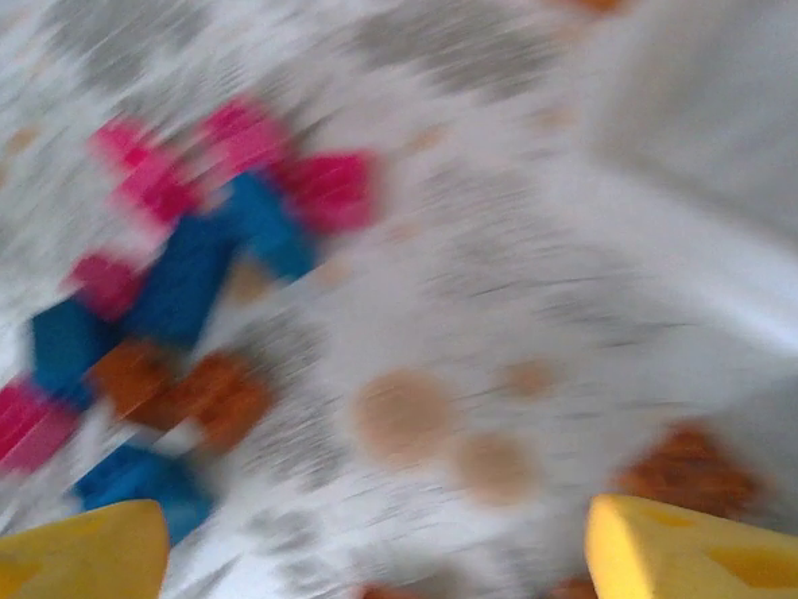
### Give me the depth of the blue lego at (134, 472).
(A) 10 cm (B) 19 cm (C) 6 cm
(B)

### camera to the studs-up brick at (20, 428) distance pls
(A) 13 cm (B) 7 cm (C) 23 cm
(C)

### Give me the side offset to the studs-up brick at (20, 428), measured from the fingertips.
(A) right 16 cm (B) left 16 cm
(B)

### How far sideways must you move the gripper to be aligned with the blue lego at (134, 472)?
(A) left 9 cm (B) right 9 cm
(A)

